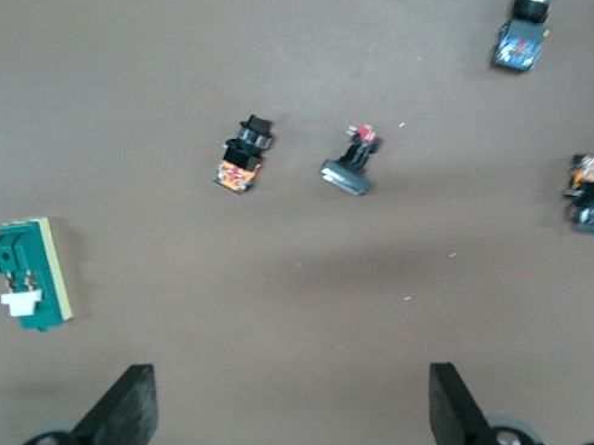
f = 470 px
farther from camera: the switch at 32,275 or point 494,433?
the switch at 32,275

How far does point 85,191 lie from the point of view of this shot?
52.1 centimeters

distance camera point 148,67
48.3 centimeters

